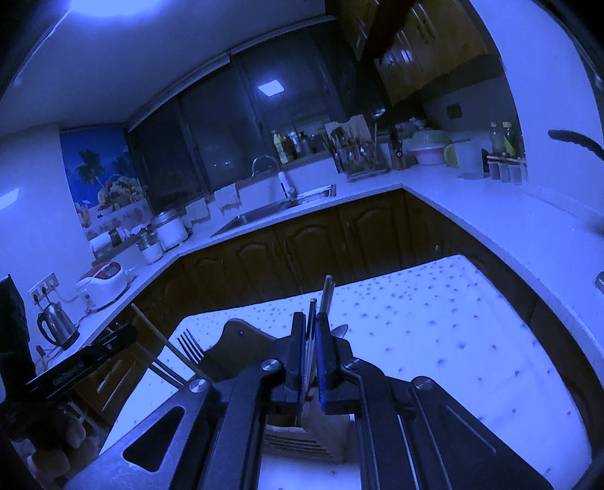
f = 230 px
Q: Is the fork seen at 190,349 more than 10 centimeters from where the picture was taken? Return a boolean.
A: True
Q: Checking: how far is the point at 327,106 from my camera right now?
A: Roughly 152.6 centimeters
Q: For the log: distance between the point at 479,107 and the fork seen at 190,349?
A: Roughly 144.8 centimeters
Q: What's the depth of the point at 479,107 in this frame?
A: Roughly 74.8 centimeters
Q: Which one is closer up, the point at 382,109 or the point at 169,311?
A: The point at 169,311
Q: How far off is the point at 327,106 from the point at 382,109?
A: Roughly 44.0 centimeters
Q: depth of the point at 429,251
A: Roughly 90.8 centimeters
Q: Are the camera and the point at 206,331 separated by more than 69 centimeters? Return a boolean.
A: False
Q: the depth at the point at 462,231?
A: Roughly 52.8 centimeters
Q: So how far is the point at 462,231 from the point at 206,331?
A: Roughly 72.3 centimeters
